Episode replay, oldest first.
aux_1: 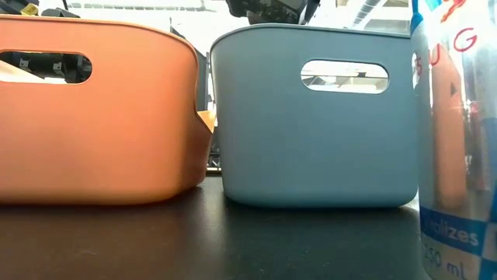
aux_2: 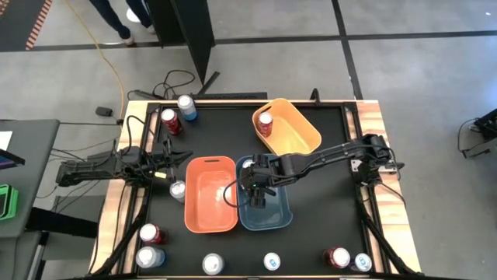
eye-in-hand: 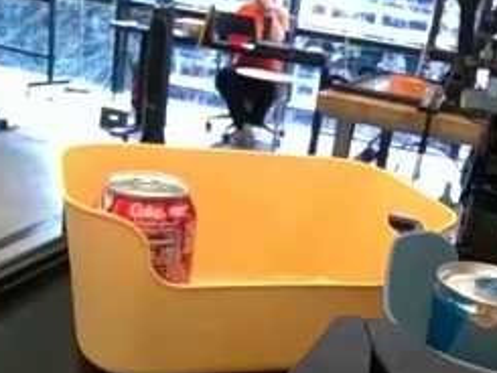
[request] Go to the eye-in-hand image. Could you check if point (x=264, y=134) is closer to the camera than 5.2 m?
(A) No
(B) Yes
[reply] (B) Yes
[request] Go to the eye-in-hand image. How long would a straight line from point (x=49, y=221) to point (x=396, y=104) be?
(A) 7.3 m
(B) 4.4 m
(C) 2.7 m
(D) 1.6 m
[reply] (D) 1.6 m
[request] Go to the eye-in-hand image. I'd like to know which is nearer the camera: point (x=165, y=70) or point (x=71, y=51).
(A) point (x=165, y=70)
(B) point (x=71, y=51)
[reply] (A) point (x=165, y=70)
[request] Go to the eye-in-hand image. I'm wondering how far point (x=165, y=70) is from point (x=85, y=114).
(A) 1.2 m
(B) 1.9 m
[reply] (A) 1.2 m
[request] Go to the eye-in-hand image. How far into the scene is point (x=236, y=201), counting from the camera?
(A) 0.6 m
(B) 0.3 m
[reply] (A) 0.6 m
